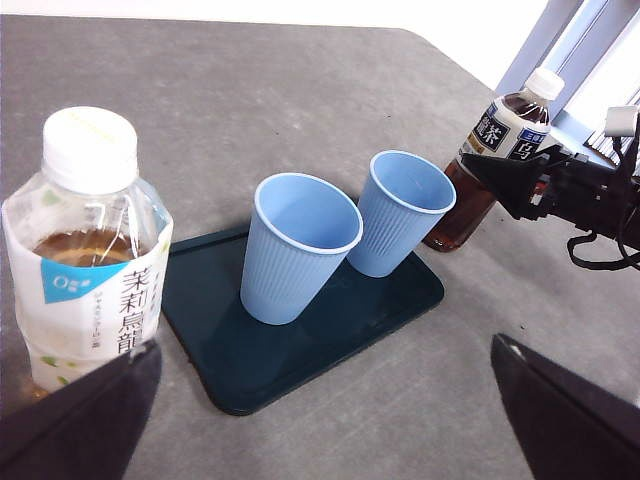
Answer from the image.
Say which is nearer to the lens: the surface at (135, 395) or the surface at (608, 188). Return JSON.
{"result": "surface at (135, 395)"}
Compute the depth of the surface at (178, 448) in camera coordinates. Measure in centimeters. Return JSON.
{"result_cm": 29.8}
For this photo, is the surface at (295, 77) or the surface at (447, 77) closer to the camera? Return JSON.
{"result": "surface at (295, 77)"}
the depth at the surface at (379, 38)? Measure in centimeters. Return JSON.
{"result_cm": 97.4}
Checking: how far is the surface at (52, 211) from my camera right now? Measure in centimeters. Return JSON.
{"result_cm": 16.6}
